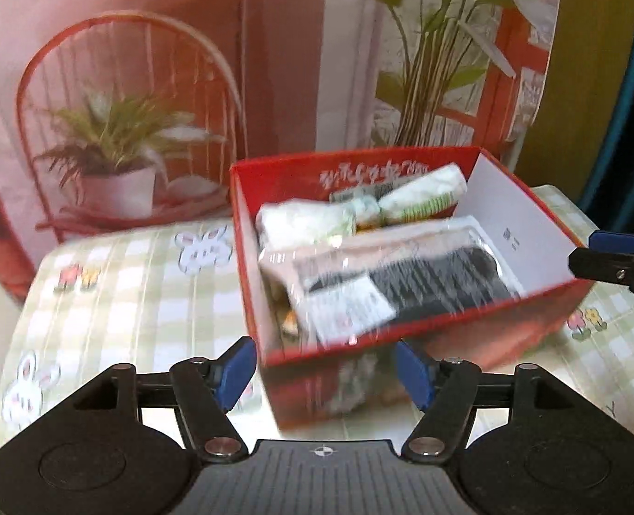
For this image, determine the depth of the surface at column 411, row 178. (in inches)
15.1 in.
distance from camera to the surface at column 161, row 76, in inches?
15.0 in.
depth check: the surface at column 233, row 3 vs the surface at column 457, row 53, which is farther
The surface at column 457, row 53.
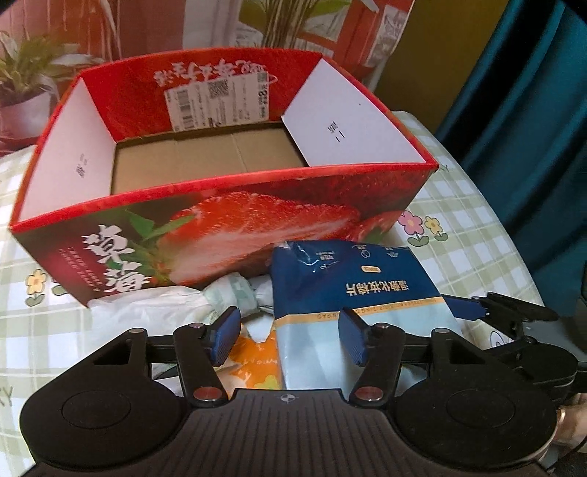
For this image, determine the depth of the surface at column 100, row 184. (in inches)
9.3 in.
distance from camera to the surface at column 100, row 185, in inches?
9.3 in.
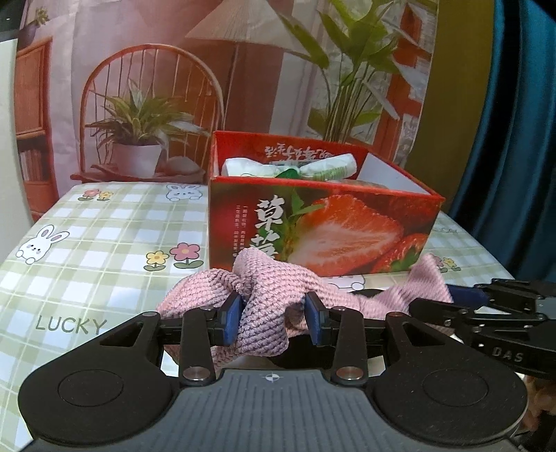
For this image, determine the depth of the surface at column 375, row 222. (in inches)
11.5 in.
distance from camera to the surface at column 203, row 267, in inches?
12.1 in.
